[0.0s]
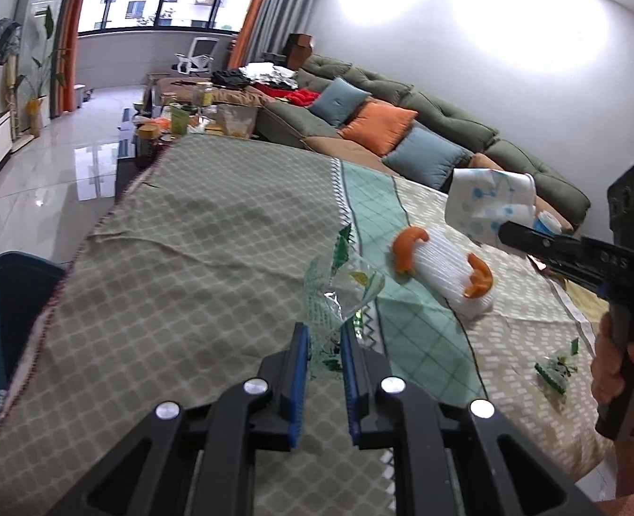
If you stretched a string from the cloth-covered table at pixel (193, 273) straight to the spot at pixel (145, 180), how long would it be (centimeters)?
12.6 centimetres

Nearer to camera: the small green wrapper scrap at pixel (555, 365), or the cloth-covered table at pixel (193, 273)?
the cloth-covered table

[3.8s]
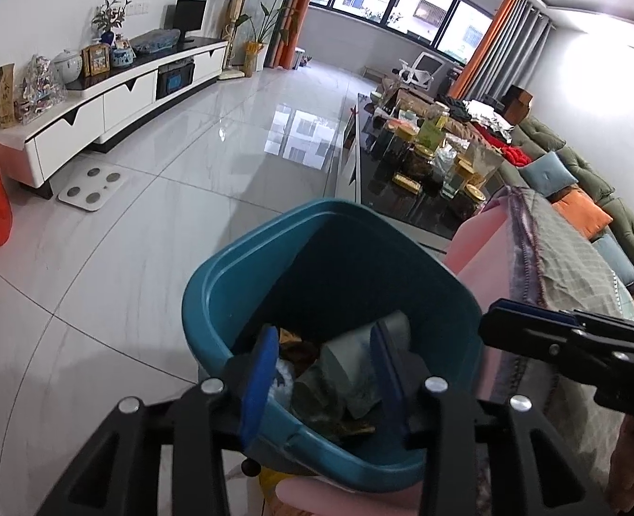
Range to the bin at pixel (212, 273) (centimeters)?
16.6 centimetres

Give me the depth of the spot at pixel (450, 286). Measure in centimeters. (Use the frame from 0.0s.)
25.3 centimetres

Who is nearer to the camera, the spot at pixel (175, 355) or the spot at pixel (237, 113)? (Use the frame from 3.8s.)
the spot at pixel (175, 355)

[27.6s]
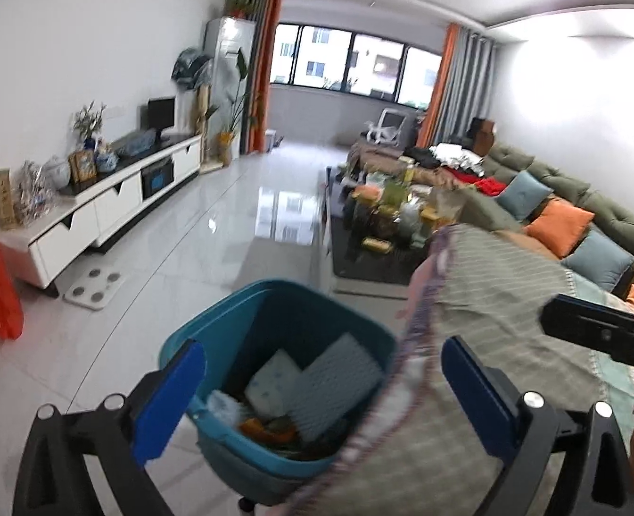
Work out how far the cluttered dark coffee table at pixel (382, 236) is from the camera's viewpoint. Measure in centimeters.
102.4 centimetres

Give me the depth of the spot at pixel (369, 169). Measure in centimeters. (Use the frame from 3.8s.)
86.3 centimetres

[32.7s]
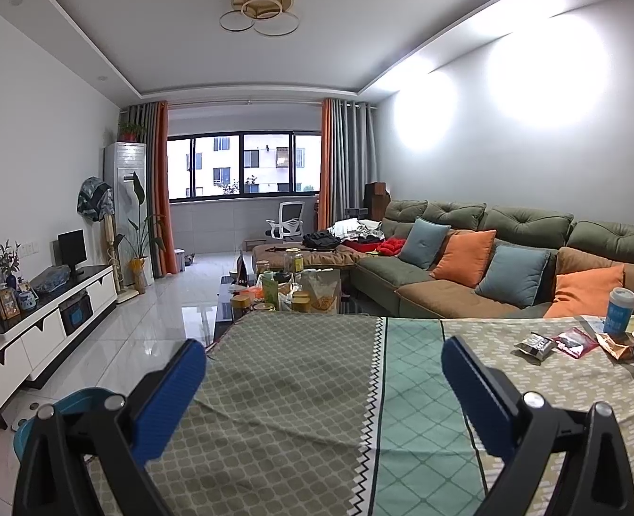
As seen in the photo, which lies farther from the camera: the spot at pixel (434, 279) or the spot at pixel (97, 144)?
the spot at pixel (97, 144)

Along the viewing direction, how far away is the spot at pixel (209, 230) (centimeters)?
425.6 centimetres

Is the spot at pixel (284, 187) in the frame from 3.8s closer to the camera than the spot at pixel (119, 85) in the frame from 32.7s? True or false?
true

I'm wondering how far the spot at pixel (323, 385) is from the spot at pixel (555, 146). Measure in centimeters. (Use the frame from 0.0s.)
184.1 centimetres

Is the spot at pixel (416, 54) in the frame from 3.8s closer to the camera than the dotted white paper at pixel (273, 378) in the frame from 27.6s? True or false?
false

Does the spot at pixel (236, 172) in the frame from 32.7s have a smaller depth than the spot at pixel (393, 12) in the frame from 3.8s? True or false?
false

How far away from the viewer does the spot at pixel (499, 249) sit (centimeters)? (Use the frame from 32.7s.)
144.2 centimetres

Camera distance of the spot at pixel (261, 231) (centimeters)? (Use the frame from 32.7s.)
442.2 centimetres

